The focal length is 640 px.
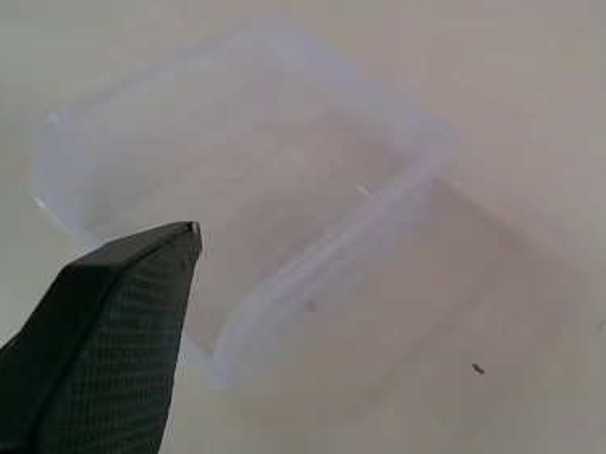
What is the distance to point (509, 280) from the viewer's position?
228mm

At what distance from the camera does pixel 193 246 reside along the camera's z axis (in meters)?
0.108

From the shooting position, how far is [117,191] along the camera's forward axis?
25.9cm

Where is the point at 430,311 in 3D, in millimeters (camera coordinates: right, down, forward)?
(45, 29, 222)

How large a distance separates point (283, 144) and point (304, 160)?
0.045 ft

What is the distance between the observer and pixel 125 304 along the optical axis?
0.255 feet

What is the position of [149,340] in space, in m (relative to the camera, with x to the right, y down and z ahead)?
(-0.019, 0.014, 0.086)

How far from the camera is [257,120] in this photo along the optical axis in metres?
0.286

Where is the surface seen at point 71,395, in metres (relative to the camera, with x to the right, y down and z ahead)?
(-0.022, 0.016, 0.066)

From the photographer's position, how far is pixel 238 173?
0.266 m

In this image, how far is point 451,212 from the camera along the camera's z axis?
0.821 feet

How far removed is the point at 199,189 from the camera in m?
0.261

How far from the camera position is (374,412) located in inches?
7.66
